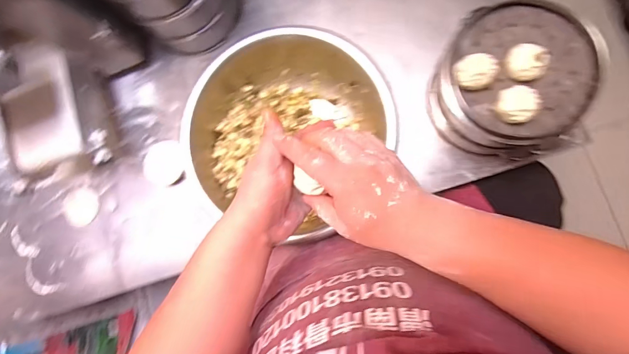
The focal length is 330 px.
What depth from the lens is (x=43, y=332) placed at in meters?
1.112

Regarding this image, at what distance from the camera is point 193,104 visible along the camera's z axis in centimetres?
52.1

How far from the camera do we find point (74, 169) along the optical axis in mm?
659

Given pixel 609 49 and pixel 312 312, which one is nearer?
pixel 312 312

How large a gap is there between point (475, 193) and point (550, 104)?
184 millimetres

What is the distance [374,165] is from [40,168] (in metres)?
0.607

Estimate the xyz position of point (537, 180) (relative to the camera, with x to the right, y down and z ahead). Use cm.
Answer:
(40.8, 0.6, 60.9)

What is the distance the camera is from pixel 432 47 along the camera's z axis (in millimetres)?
561

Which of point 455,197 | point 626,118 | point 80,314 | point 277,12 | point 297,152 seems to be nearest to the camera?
point 297,152

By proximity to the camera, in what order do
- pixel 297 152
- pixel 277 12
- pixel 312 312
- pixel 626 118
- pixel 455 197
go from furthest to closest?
pixel 626 118, pixel 277 12, pixel 455 197, pixel 312 312, pixel 297 152

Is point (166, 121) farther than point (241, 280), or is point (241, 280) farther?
point (166, 121)

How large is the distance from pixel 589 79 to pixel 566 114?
50 millimetres

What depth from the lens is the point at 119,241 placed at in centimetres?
64.4

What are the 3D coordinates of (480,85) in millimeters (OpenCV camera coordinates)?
(212, -117, 423)

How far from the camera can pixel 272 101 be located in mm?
590

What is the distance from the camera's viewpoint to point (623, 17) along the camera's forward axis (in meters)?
1.259

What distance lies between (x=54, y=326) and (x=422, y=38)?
1.440 meters

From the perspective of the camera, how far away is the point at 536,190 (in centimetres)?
60.4

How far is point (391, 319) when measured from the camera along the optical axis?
0.280 metres

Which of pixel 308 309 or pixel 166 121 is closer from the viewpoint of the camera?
pixel 308 309

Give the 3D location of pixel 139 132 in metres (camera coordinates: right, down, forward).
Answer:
(-0.335, -0.085, 0.635)

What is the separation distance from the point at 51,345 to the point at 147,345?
1.182 m

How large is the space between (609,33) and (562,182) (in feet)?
2.098
